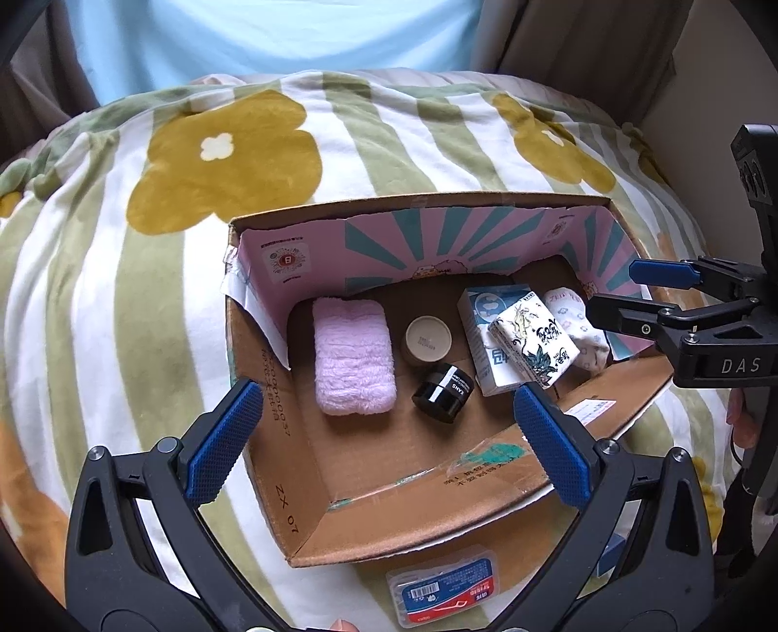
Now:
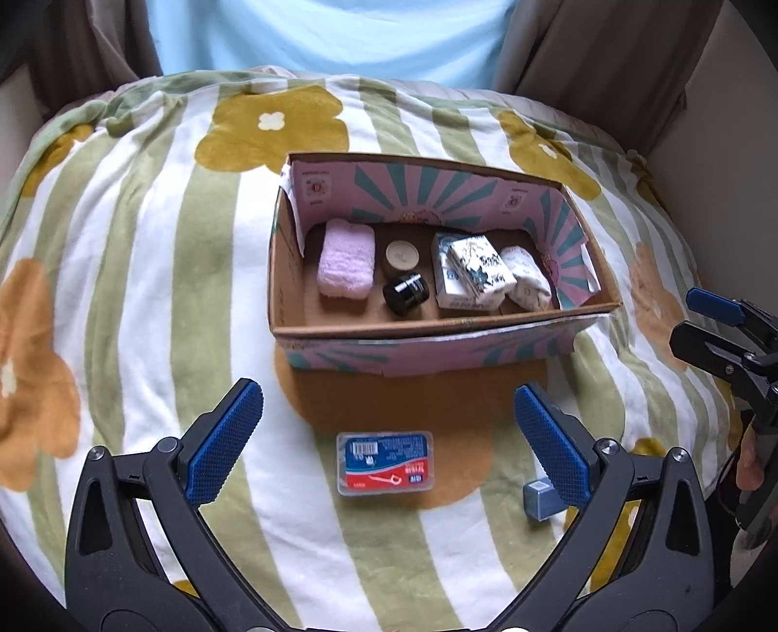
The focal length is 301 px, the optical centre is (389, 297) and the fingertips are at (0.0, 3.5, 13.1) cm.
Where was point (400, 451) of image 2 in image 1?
[464, 581]
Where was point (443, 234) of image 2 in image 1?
[475, 290]
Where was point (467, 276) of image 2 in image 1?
[523, 362]
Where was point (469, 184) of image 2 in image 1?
[509, 221]
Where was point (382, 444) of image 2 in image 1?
[444, 582]
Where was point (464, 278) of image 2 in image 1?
[519, 364]
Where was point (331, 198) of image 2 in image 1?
[312, 271]
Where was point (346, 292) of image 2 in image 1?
[362, 411]
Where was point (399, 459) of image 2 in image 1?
[463, 587]
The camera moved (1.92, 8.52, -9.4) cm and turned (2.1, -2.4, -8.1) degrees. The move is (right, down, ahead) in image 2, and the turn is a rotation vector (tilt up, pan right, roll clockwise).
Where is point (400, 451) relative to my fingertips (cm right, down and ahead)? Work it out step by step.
Same point in image 1: (464, 581)
Lens distortion: too large to triangulate
Estimated depth ≈ 21.8 cm
Right of the camera ≈ 0.9 cm
Down from the camera ≈ 12.3 cm
Offset = (right, down, depth) - fingertips = (0.9, 12.3, 21.8) - (0.0, 3.5, 13.1) = (0.9, 8.8, 8.7) cm
Between the fingers? no
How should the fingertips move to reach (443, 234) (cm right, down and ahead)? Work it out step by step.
Same point in image 1: (475, 290)
Lens distortion: small
With the camera's turn undone = (475, 290) rotated by (-2.1, 2.4, 8.1) degrees = (488, 314)
Disparity in y = 314 - 234 = 80 px
Pixels from centre = 314 - 297 = 17 px
Depth = (focal length × move down - pixels from centre × move ahead) / disparity = (301 × 8.52 - 17 × (-9.4)) / 80 = (2564.52 - (-159.8)) / 80 = 2724.32 / 80 = 34.1 cm
Right of the camera ≈ 6.2 cm
Down from the camera ≈ -7.4 cm
Offset = (right, down, depth) - fingertips = (6.2, -7.4, 34.1) - (0.0, 3.5, 13.1) = (6.2, -10.9, 21.0) cm
Between the fingers? no
